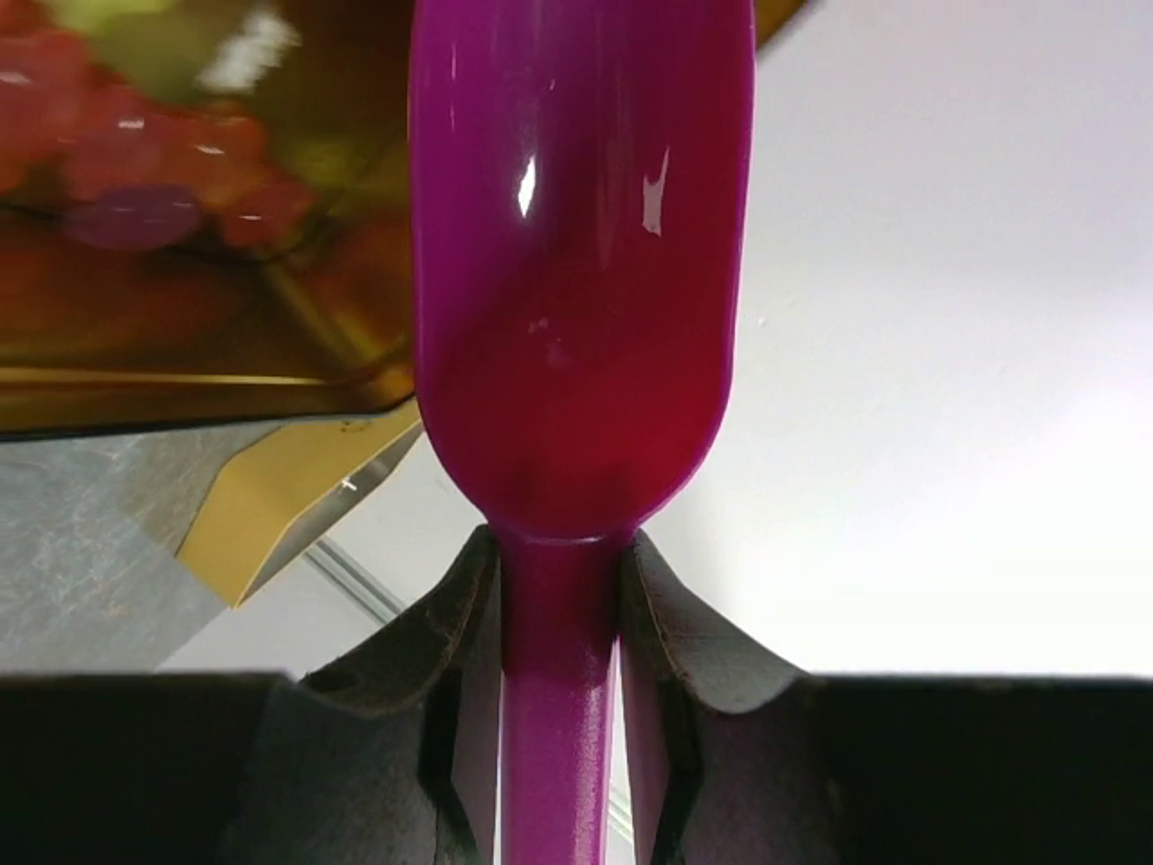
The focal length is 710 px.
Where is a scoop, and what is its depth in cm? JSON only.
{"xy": [579, 127], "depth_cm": 10.7}
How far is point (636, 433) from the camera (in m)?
0.119
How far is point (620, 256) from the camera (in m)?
0.112
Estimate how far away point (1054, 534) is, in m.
0.552
